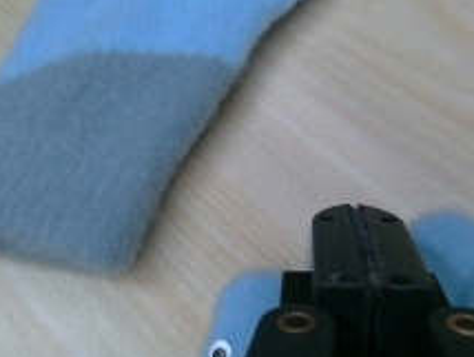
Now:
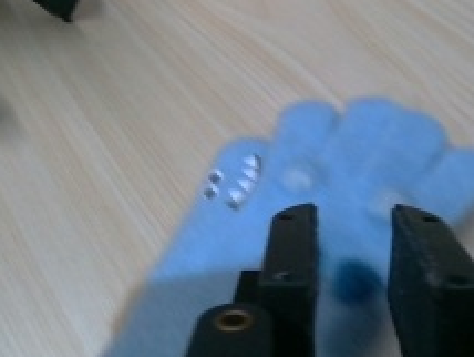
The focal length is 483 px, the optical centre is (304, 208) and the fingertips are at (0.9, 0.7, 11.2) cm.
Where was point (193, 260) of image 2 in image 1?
[39, 59]
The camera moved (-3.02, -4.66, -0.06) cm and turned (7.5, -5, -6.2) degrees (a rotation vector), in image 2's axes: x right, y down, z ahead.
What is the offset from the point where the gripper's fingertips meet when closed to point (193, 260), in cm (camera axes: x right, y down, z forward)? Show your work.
Match in image 1: (39, 59)
Lens distortion: small
Corrected for the turn = (39, 59) rotated by (-7.5, 5, 6.2) degrees = (112, 107)
Parallax in y = 107 - 260 = -153 px
Pixels from centre = 107 - 208 = -101 px
Depth = (focal length · move down - pixels from centre · move ahead) / parallax = (483 · (-4.66) - (-101) · (-0.06)) / (-153) = (-2250.78 - 6.06) / (-153) = -2256.84 / (-153) = 14.8 cm
Right of the camera = (x - centre x) · depth / focal length = (193 - 304) · 14.8 / 483 = -3.4 cm
Down from the camera = (y - centre y) · depth / focal length = (260 - 208) · 14.8 / 483 = 1.6 cm
Offset = (right, down, depth) - fingertips = (-3.4, 1.6, 14.8) - (0.9, 0.7, 11.2) = (-4.3, 0.9, 3.6) cm
Would closing now pinch that exact spot? no
